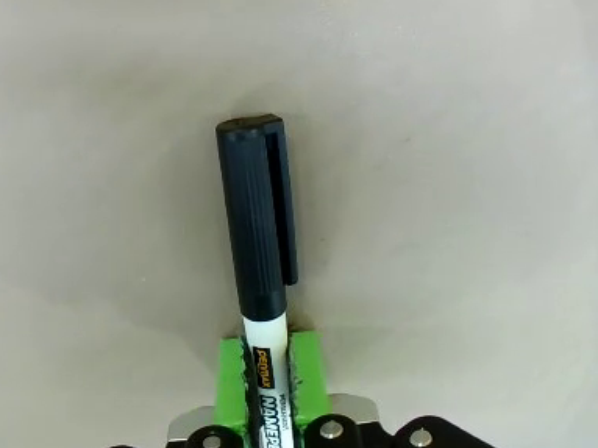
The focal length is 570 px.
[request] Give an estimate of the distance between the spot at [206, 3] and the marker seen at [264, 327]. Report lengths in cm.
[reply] Somewhere around 8.0 centimeters.
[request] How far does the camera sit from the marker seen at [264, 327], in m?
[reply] 0.142 meters from the camera.
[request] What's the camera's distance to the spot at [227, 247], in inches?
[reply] It's about 5.7 inches away.
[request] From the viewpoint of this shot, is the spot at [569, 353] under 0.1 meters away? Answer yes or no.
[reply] No
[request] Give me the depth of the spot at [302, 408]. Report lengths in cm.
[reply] Depth: 12.1 centimeters.
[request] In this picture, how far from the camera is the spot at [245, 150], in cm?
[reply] Its depth is about 12.4 centimeters.
